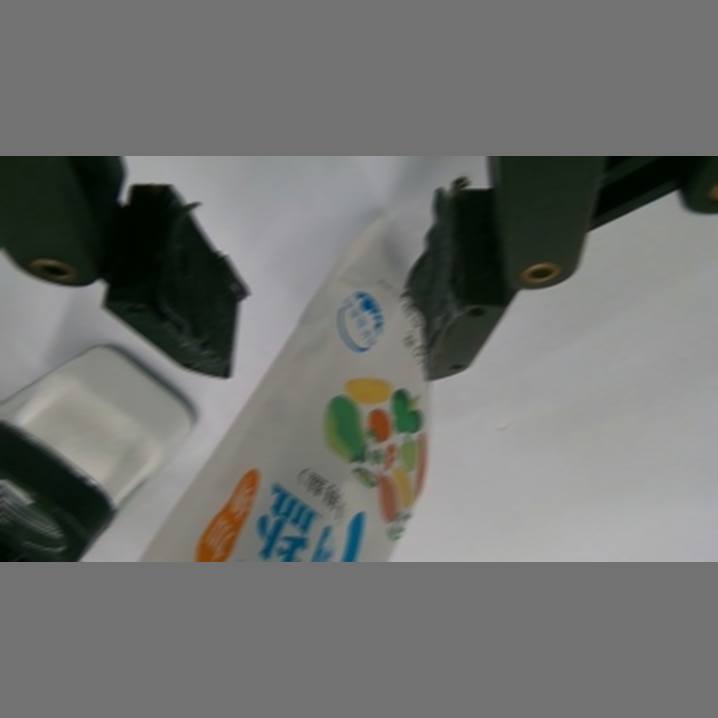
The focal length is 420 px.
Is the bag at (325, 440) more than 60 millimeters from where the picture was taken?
Yes.

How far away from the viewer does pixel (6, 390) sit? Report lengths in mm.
296

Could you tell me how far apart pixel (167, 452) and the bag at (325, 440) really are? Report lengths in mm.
156

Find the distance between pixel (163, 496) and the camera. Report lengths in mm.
311

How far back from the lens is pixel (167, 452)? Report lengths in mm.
230

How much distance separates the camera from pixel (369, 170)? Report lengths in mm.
145

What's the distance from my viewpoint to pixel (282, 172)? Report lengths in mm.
155

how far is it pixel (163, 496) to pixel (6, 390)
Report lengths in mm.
130

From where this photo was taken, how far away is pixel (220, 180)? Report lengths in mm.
164

